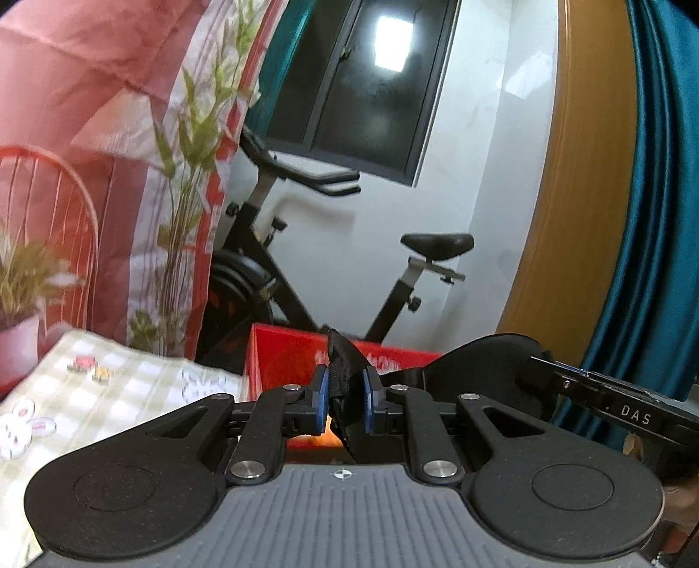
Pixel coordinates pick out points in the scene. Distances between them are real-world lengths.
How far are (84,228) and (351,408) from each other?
0.556 meters

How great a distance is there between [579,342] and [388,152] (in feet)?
3.746

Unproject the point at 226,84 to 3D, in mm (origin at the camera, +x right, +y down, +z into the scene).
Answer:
(-318, -567, 699)

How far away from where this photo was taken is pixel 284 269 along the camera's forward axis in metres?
1.393

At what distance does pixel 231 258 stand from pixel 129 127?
0.668 metres

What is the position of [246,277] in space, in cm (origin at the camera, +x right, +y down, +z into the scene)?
(-33.9, -6.1, 109.4)

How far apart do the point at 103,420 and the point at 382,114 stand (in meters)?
1.558

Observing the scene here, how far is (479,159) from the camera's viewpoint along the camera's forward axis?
49.48 inches

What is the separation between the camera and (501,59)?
1.129 m

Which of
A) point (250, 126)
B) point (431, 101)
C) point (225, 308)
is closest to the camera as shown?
point (225, 308)

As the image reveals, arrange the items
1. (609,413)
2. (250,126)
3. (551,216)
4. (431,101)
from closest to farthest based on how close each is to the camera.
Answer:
(609,413), (551,216), (431,101), (250,126)

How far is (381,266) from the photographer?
1.381 meters

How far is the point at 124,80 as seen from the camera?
0.368 meters

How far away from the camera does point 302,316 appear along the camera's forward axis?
1.137m

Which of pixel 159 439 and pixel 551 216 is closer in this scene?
pixel 159 439

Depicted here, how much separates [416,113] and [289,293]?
1.044 m

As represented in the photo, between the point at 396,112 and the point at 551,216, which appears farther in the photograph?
the point at 396,112

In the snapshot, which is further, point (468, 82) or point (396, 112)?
point (396, 112)

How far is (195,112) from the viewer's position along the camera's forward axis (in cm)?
63.1

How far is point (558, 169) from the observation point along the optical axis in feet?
2.212

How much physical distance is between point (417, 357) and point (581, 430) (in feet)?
2.475

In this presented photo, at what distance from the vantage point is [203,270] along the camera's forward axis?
96.4 cm

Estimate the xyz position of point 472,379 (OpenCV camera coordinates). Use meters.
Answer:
(0.094, 0.062, 0.223)
